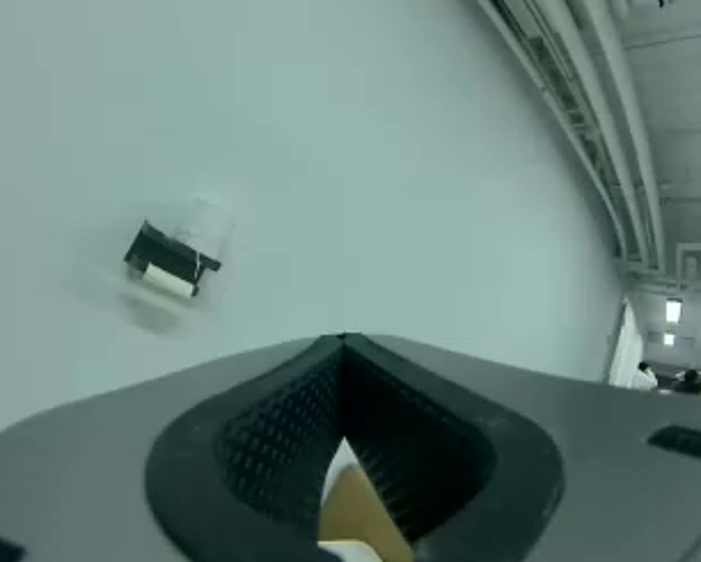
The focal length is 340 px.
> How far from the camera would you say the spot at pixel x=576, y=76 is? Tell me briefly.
Estimated at 140.0 cm.
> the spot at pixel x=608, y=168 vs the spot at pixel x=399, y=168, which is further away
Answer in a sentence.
The spot at pixel x=608, y=168, it's more distant.
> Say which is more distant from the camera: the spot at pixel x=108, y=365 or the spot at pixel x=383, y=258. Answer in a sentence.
I think the spot at pixel x=383, y=258.
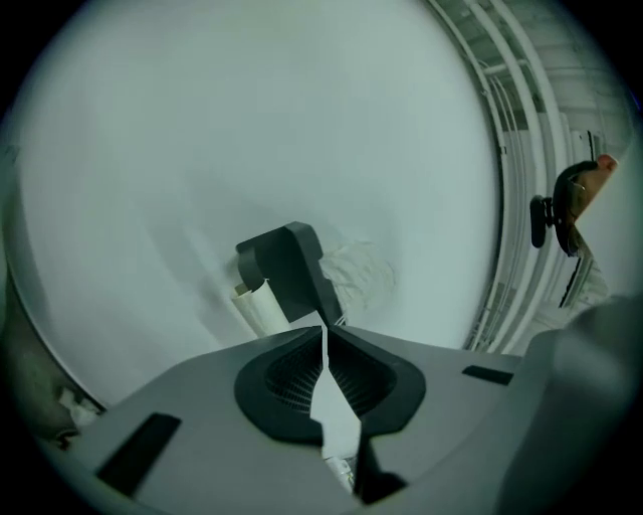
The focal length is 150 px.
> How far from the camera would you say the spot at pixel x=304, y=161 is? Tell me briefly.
Estimated at 20.0 cm.
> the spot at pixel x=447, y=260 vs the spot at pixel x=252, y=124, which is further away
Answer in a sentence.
The spot at pixel x=447, y=260, it's more distant.
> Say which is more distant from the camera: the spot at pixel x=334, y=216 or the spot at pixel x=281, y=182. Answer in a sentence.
I think the spot at pixel x=334, y=216.
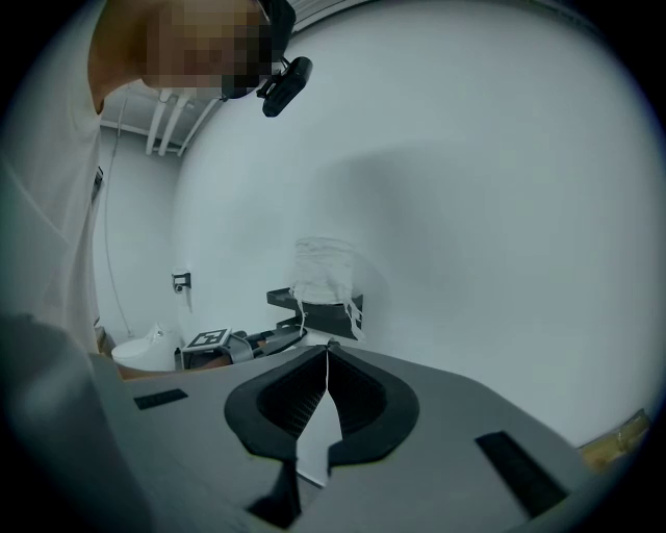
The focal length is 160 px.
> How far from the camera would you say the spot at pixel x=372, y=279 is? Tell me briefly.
Estimated at 27.3 cm.
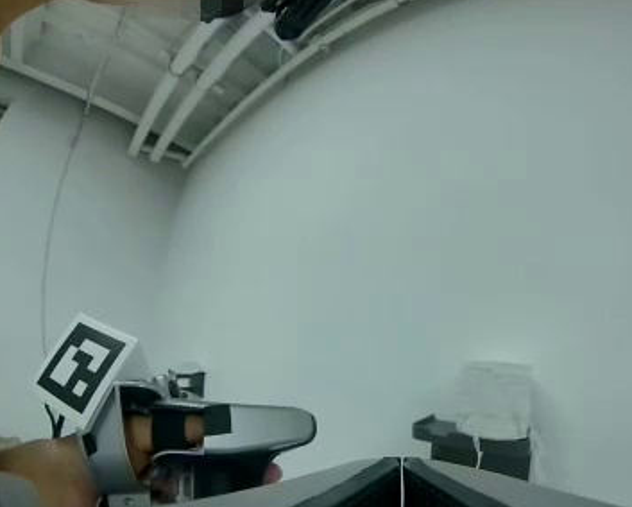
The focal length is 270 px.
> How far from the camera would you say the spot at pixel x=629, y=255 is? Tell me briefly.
Estimated at 21.6 cm.
